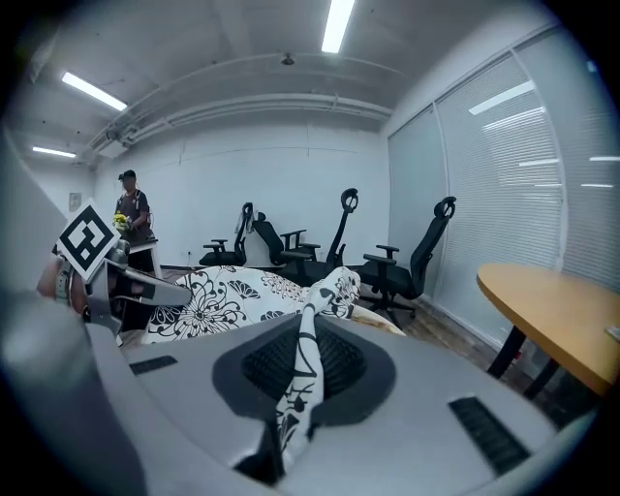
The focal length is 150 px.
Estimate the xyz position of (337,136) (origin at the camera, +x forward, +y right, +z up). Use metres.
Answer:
(2.170, 0.468, 1.894)

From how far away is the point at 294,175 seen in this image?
2.22 meters

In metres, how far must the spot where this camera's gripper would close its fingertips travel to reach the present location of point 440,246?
1.80

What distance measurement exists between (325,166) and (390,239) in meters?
1.61

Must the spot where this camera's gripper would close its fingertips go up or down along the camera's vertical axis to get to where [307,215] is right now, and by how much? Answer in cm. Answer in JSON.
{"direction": "up", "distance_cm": 52.7}

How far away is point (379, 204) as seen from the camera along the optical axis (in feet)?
7.59

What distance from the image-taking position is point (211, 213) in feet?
7.13

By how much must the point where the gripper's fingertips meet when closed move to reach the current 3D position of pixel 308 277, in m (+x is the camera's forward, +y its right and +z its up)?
(0.977, -0.010, -0.197)

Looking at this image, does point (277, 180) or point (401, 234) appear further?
point (277, 180)

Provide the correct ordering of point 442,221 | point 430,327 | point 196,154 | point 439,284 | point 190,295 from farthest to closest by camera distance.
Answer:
point 196,154
point 439,284
point 430,327
point 442,221
point 190,295

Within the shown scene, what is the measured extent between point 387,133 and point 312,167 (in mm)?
1432

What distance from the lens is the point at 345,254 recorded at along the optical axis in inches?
96.32

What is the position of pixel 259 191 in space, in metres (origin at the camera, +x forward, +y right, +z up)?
(2.204, -0.835, 0.864)

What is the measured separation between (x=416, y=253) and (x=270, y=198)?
6.903ft

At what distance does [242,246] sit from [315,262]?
1036mm

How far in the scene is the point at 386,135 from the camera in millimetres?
1966

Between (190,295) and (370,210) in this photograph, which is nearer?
(190,295)

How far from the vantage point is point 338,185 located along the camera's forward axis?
2.29 m

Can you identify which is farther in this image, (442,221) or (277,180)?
(277,180)

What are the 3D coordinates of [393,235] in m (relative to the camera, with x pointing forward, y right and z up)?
(2.113, 1.311, 0.139)

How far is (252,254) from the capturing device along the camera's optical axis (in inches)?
93.36

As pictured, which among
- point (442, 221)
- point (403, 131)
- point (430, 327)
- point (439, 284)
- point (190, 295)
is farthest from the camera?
point (403, 131)

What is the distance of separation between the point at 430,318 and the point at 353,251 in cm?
153.8

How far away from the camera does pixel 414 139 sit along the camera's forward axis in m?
1.41

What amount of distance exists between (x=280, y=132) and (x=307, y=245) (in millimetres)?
2050

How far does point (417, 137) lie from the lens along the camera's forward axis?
135.2 centimetres

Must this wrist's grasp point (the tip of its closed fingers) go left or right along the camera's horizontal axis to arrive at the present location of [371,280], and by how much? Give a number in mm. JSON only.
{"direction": "right", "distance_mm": 485}
